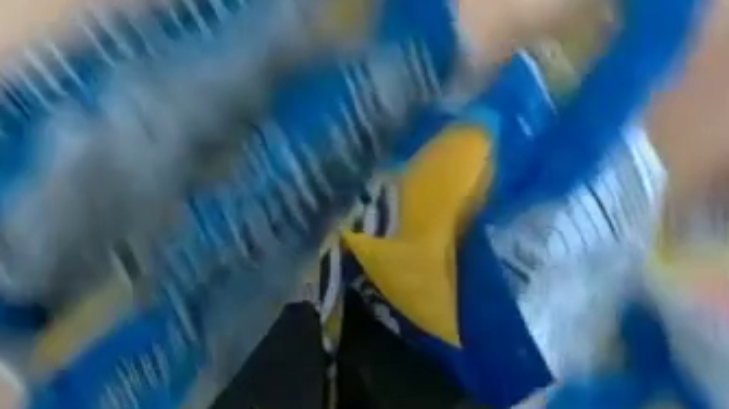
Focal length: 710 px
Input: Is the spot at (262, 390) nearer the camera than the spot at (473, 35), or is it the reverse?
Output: the spot at (262, 390)
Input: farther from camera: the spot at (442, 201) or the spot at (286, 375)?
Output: the spot at (442, 201)
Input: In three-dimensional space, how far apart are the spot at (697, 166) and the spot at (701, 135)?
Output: around 1.1 centimeters
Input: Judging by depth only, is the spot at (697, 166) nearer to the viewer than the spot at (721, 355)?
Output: no
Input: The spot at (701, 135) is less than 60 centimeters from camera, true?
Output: yes
